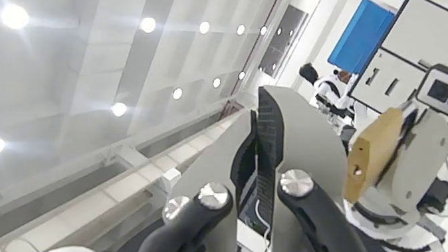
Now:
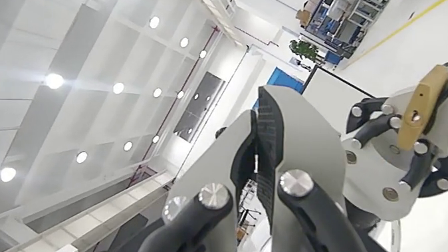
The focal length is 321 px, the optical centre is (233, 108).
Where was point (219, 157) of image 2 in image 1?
moved
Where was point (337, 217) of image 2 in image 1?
on the gripper
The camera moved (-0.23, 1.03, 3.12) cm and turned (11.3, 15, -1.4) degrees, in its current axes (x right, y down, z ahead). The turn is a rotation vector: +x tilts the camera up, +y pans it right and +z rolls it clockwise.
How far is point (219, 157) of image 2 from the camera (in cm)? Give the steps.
In image 1: it moved, so can't triangulate
Depth by eye ~ 12.0 cm
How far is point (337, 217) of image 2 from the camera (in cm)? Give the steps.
In image 1: it moves with the camera, so can't triangulate
Depth by eye ~ 9.1 cm
